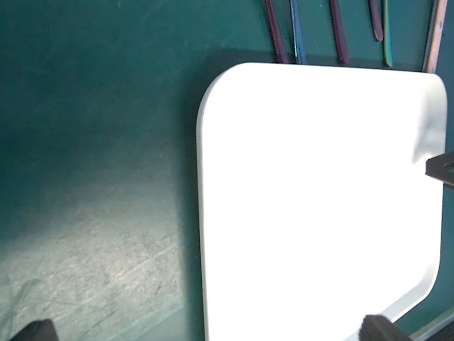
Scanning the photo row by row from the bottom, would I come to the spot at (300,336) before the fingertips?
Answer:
Yes.
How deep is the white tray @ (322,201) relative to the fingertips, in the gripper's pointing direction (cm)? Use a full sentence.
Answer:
The forward distance from the fingertips along the tool axis to the white tray @ (322,201) is 13.4 cm.
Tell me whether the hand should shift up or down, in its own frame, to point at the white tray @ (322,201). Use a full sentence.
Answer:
To aim directly at the white tray @ (322,201), the end effector must shift, in its own frame, down.
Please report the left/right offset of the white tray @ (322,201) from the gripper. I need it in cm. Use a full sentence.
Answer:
I need to move sideways to line up with the white tray @ (322,201), and the move is 8.7 cm right.
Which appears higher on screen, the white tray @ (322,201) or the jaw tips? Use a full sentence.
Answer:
In the image, the white tray @ (322,201) appears higher than the jaw tips.
